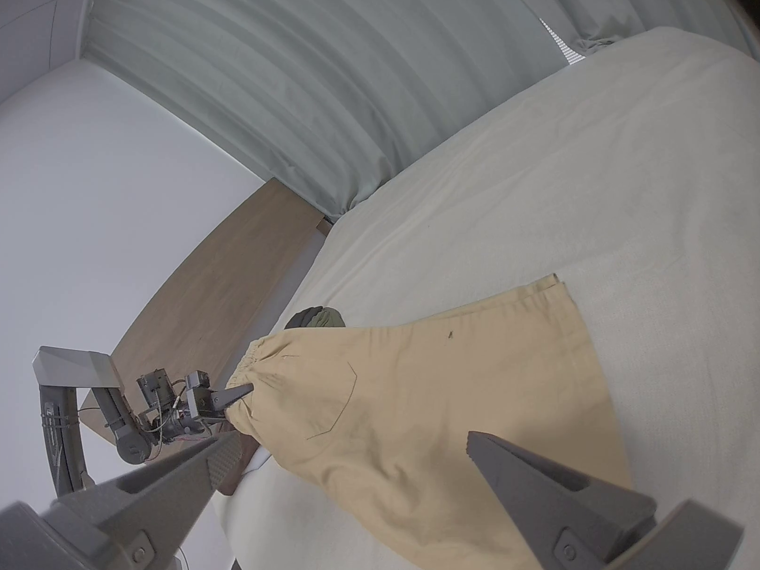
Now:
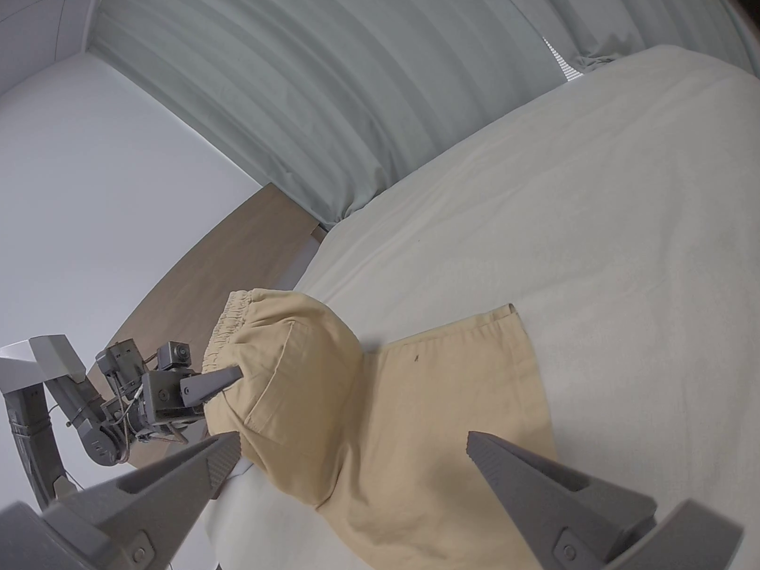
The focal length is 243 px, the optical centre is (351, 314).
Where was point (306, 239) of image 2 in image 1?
[311, 232]
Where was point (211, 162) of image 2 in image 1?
[213, 160]
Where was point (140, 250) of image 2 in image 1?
[146, 250]
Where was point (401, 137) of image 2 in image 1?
[404, 126]
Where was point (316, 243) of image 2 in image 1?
[322, 236]
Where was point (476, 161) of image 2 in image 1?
[482, 146]
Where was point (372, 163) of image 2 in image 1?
[376, 153]
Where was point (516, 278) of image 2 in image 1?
[533, 257]
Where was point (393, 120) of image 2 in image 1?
[395, 109]
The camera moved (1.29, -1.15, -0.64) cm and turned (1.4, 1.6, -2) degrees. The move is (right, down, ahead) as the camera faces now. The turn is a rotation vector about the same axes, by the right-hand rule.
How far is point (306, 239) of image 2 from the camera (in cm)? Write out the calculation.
Same point in image 1: (311, 232)
Lens distortion: small
Corrected for the turn = (311, 232) rotated by (-1.4, -1.6, 2) degrees = (307, 237)
Shift in y = 237 - 239 = -2 px, too small to triangulate
Depth by eye ≈ 134.4 cm
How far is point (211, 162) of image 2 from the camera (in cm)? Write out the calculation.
Same point in image 1: (213, 160)
Lens distortion: too large to triangulate
Depth by eye ≈ 115.0 cm
